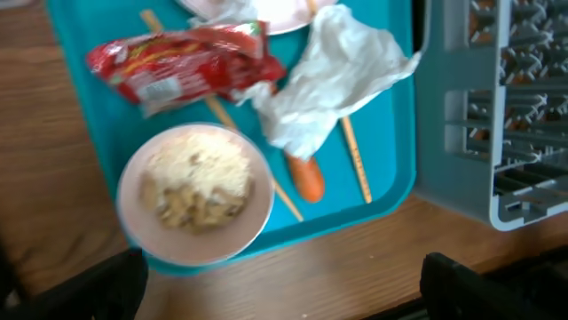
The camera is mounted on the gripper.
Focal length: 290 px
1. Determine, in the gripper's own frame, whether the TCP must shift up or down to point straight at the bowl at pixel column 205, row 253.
down
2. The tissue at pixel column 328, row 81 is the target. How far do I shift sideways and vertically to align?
0.033 m to the right, then 0.031 m up
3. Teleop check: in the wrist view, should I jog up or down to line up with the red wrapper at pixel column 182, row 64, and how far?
0.040 m up
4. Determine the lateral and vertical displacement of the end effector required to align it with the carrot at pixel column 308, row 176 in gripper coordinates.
0.023 m to the right, then 0.062 m down
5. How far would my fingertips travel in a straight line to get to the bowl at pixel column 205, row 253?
~0.173 m
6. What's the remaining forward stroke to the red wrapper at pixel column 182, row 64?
~0.168 m
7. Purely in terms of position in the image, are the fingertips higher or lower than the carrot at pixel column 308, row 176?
lower
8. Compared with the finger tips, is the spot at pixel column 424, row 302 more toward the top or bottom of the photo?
bottom
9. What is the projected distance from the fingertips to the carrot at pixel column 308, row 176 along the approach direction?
~0.169 m
